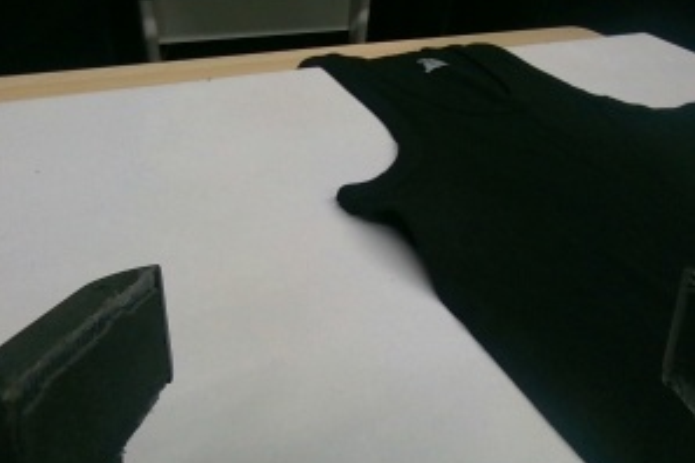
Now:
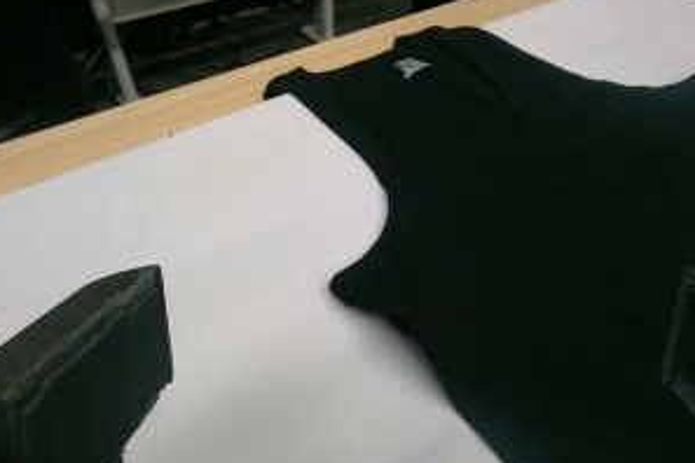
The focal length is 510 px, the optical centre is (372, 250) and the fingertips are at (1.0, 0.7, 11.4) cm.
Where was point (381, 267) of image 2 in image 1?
[386, 189]
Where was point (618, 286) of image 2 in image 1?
[604, 235]
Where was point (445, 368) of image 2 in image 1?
[434, 265]
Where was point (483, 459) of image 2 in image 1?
[464, 341]
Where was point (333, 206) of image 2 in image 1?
[348, 146]
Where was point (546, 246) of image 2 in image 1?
[540, 199]
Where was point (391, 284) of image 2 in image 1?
[394, 201]
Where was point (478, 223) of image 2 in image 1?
[479, 174]
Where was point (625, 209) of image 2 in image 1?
[616, 185]
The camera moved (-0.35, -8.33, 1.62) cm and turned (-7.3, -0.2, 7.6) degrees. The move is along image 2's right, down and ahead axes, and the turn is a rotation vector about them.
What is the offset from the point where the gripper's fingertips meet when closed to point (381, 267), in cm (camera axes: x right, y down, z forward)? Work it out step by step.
Match in image 1: (386, 189)
Lens distortion: small
Without the rotation = (386, 189) rotated by (7.3, 0.2, -7.6) degrees = (375, 120)
Disparity in y = 120 − 267 = -147 px
Pixels from centre = 120 − 250 = -130 px
Depth = (focal length × move down − pixels from centre × move ahead) / disparity = (510 × (-8.33) − (-130) × 1.62) / (-147) = (-4248.3 − (-210.6)) / (-147) = -4037.7 / (-147) = 27.5 cm
Right of the camera = (x − centre x) × depth / focal length = (381 − 372) × 27.5 / 510 = 0.5 cm
Down from the camera = (y − centre y) × depth / focal length = (267 − 250) × 27.5 / 510 = 0.9 cm
Offset = (right, down, depth) − fingertips = (0.5, 0.9, 27.5) − (1.0, 0.7, 11.4) = (-0.5, 0.2, 16.1) cm
Between the fingers? no
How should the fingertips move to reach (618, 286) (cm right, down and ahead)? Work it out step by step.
Match in image 1: (604, 235)
Lens distortion: small
Without the rotation = (604, 235) rotated by (7.3, 0.2, -7.6) degrees = (601, 138)
Disparity in y = 138 − 286 = -148 px
Pixels from centre = 138 − 250 = -112 px
Depth = (focal length × move down − pixels from centre × move ahead) / disparity = (510 × (-8.33) − (-112) × 1.62) / (-148) = (-4248.3 − (-181.44)) / (-148) = -4066.86 / (-148) = 27.5 cm
Right of the camera = (x − centre x) × depth / focal length = (618 − 372) × 27.5 / 510 = 13.3 cm
Down from the camera = (y − centre y) × depth / focal length = (286 − 250) × 27.5 / 510 = 1.9 cm
Offset = (right, down, depth) − fingertips = (13.3, 1.9, 27.5) − (1.0, 0.7, 11.4) = (12.3, 1.2, 16.1) cm
Between the fingers? no
